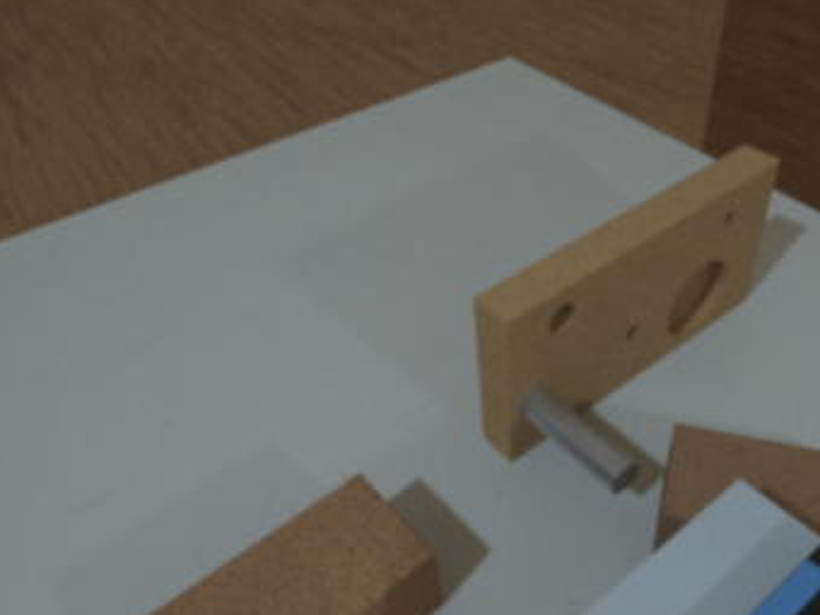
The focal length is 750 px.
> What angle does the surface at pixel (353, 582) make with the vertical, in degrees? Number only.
90
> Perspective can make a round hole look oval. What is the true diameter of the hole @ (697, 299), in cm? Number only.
4.6
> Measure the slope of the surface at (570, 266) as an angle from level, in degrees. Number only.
1
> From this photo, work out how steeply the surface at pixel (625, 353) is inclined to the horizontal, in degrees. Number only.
90
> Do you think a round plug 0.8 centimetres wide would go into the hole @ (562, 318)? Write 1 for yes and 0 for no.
1
